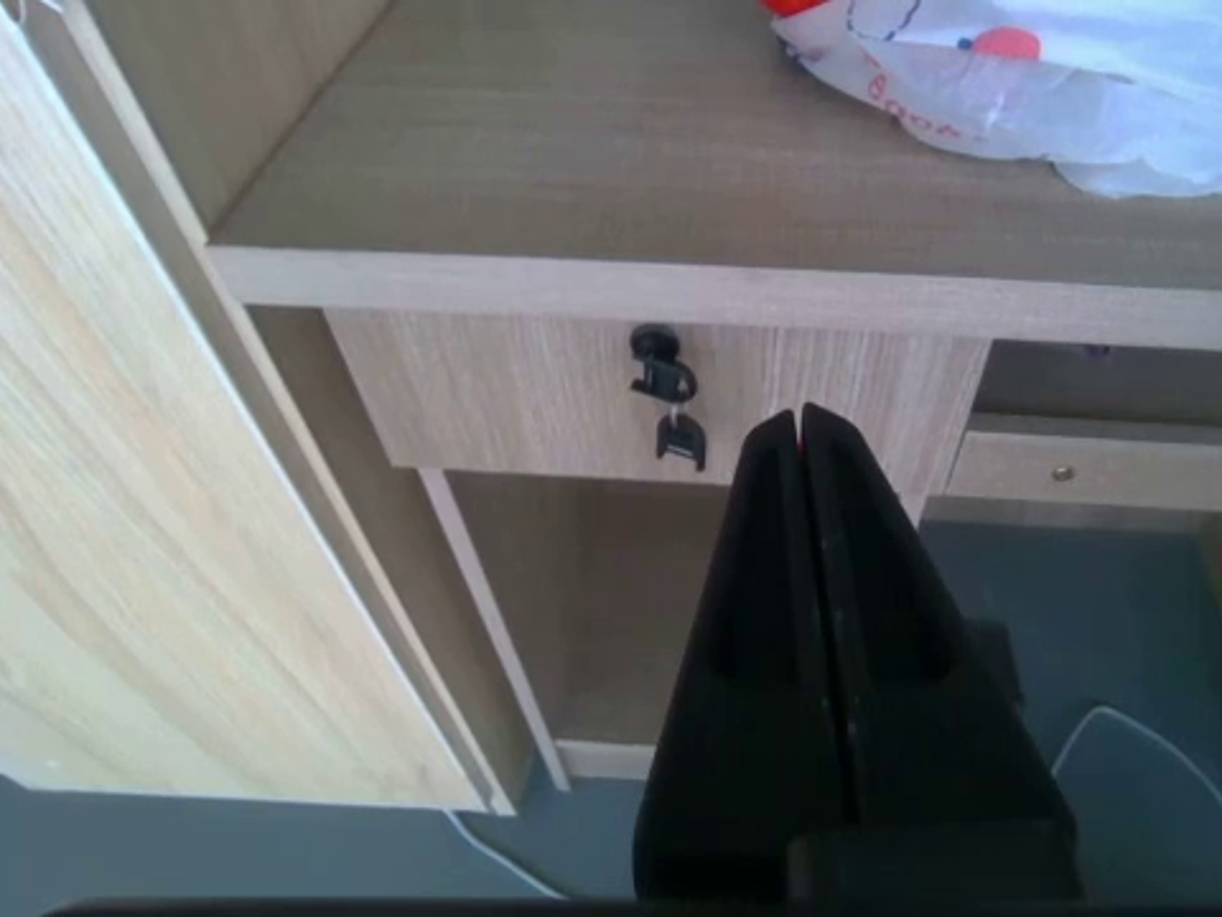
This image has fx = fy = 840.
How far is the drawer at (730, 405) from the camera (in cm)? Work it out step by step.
Real size ≈ 29.1 cm
Edges: (359, 388), (967, 416)
Size in the image = √((967 − 359)² + (416 − 388)²) = 609 px
Depth = focal length × real size / size in the image = 840 × 29.1 / 609 = 40.1 cm
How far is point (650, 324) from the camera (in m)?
0.363
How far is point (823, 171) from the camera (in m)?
0.365
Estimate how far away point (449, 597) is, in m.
0.621
